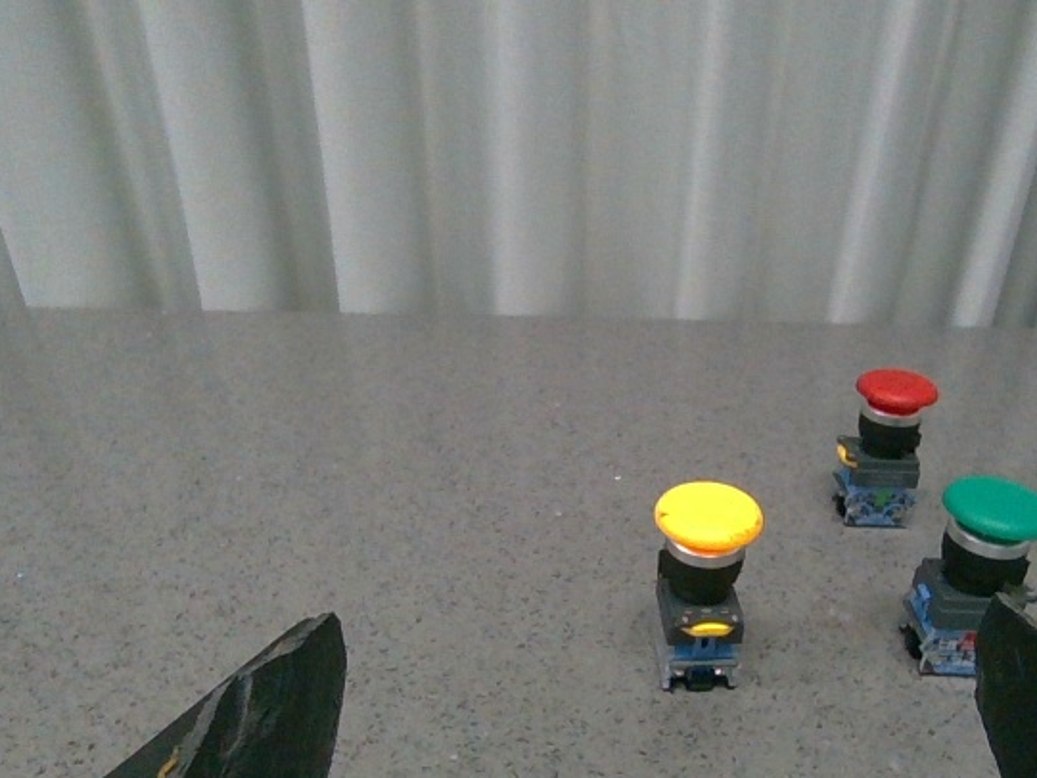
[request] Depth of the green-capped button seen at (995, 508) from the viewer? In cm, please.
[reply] About 28.3cm.
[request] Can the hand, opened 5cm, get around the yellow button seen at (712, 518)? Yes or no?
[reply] Yes.
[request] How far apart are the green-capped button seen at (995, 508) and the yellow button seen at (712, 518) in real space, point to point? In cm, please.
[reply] About 10.9cm.
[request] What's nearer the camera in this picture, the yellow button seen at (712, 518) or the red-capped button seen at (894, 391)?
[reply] The yellow button.
